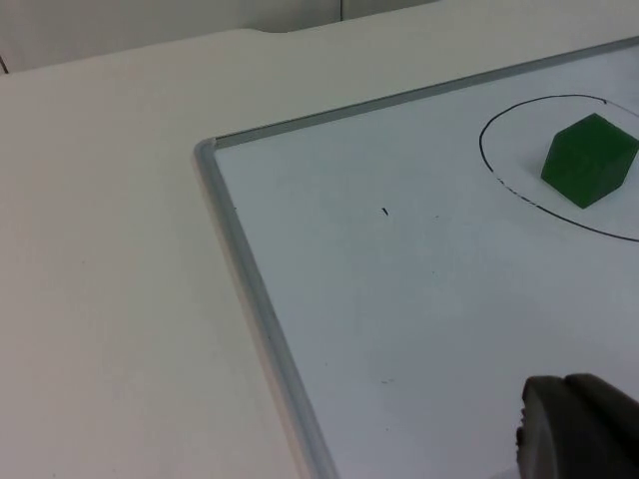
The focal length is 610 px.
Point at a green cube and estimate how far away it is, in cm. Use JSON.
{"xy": [591, 155], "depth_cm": 49.8}
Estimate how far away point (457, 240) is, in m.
0.51
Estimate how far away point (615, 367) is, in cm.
42.7
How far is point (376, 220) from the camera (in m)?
0.52
